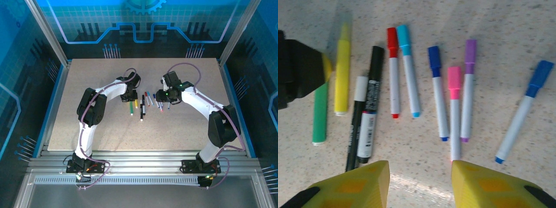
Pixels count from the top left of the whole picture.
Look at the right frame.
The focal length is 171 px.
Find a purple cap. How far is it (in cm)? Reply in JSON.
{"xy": [470, 51], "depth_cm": 17.3}
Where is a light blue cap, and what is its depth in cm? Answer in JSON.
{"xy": [402, 35], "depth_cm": 19.4}
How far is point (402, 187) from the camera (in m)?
0.210
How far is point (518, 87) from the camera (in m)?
0.172
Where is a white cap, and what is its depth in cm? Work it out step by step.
Position in the image: (360, 88)
Endpoints: (359, 101), (362, 75)
Size in the image = sqrt((362 - 359)**2 + (101 - 75)**2) = 26 px
Real size ~ 3.1 cm
Distance = focal length * real size / size in the image = 171 * 3.1 / 26 = 20.4 cm
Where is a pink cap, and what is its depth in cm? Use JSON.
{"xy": [454, 78], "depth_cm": 18.0}
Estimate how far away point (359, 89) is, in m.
0.210
